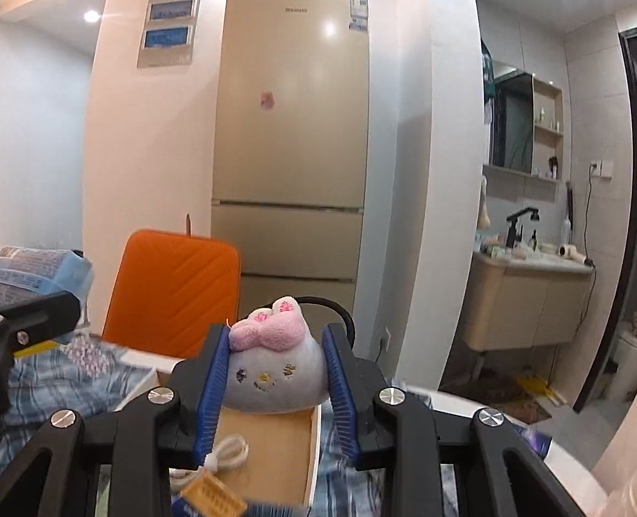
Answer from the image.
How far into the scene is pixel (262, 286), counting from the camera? The depth is 1.15 m.
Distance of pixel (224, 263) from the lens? The depth is 0.71 m.
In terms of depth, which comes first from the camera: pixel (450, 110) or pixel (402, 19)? The closer one is pixel (450, 110).
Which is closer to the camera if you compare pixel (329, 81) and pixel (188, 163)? Pixel (329, 81).
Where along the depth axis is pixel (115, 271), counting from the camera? Estimated at 1.62 m.
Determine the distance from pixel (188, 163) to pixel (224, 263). Roughly 1.04 m.
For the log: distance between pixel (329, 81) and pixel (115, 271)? The distance is about 1.48 m.
